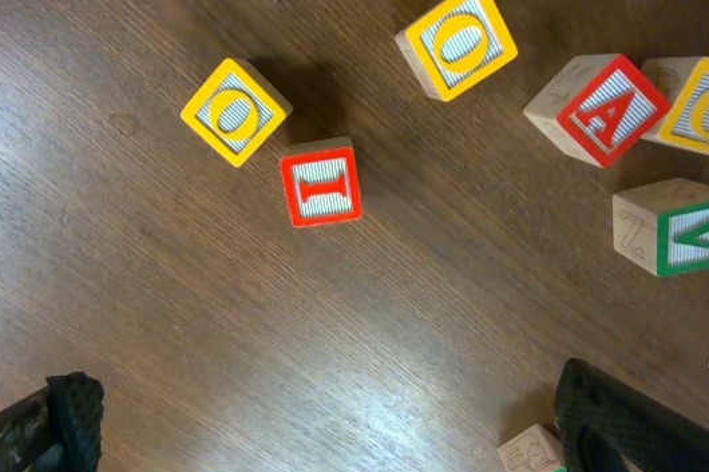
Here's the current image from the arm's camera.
Operator: how far do the fingers have to go forward to get to the red-lettered cube near (319,162)
Robot: 97 mm
Operator: Is the closest approach of the TCP's axis to the red-lettered cube near (319,162) within 50 mm?
Robot: Yes
